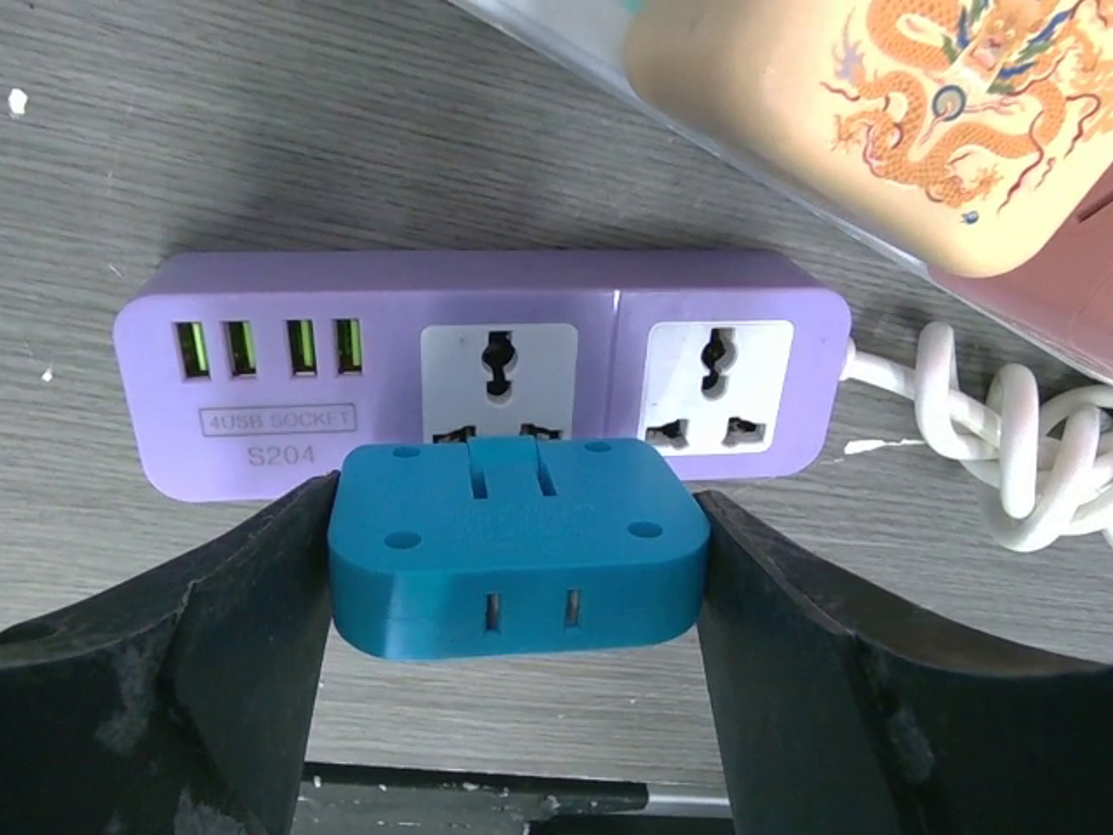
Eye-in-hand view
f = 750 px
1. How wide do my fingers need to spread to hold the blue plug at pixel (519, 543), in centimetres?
6.1 cm
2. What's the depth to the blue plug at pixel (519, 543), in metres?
0.120 m
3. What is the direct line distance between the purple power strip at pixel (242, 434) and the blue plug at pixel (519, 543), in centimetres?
7.6 cm
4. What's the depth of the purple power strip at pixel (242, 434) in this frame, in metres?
0.162 m
